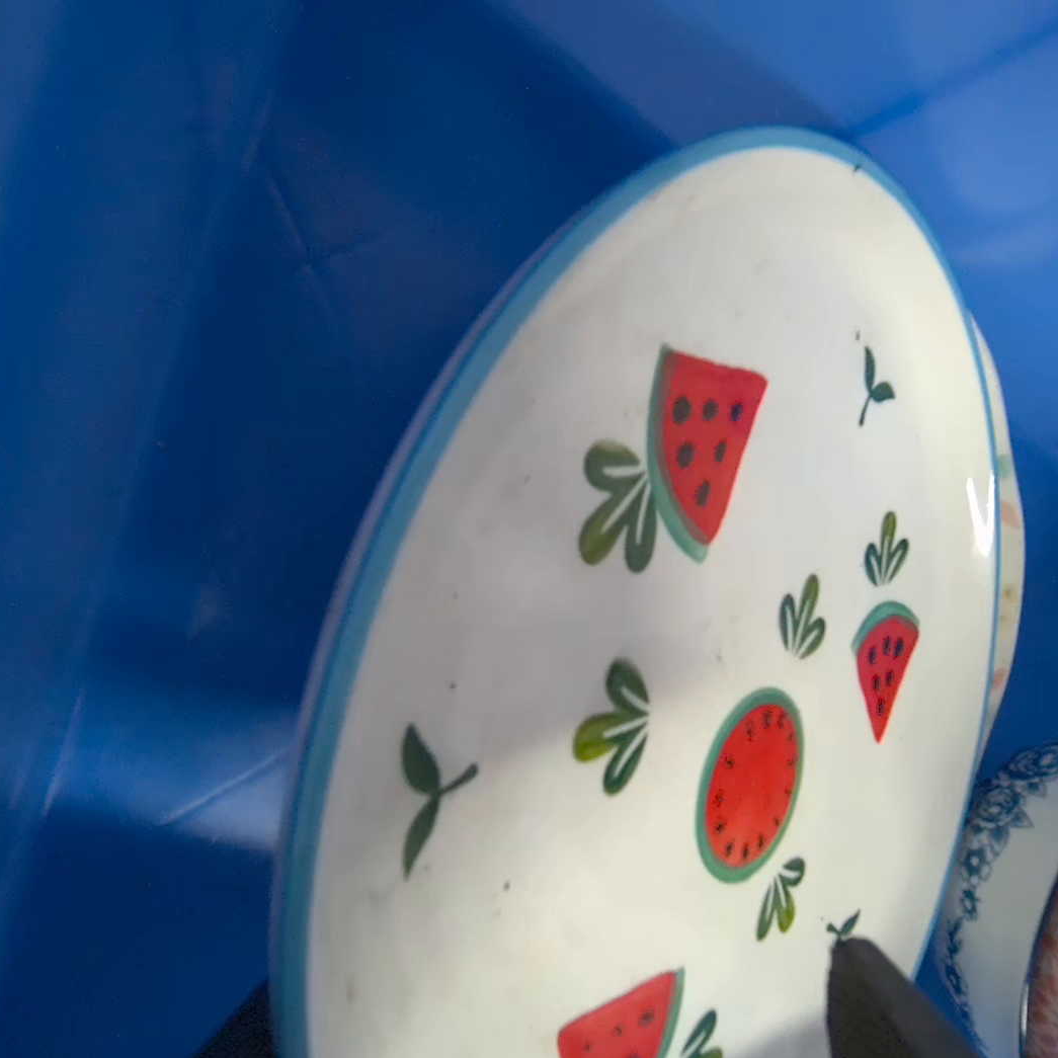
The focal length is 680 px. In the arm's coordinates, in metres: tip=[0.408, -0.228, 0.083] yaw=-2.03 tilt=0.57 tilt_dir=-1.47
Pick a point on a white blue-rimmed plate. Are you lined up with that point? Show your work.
White blue-rimmed plate: pixel (668, 596)
Where the gripper would land: (543, 964)
Gap right in the image ≈ 0.028 m
Gap up in the image ≈ 0.046 m
Image right, in the arm's axes = (cos(yaw), sin(yaw)) = (cos(-2.03), sin(-2.03)) = (-0.443, -0.896)
Image up, in the arm's axes = (-sin(yaw), cos(yaw)) = (0.896, -0.443)
Move = gap right * image right + gap up * image up = 0.028 * (-0.443, -0.896) + 0.046 * (0.896, -0.443) = (0.029, -0.045) m
Goal = tip + move = (0.408, -0.228) + (0.029, -0.045) = (0.437, -0.273) m
Distance to move = sqrt(0.029^2 + (-0.045)^2) = 0.054 m
Lined up (within 0.02 m)? 0.054 >= 0.02, so no
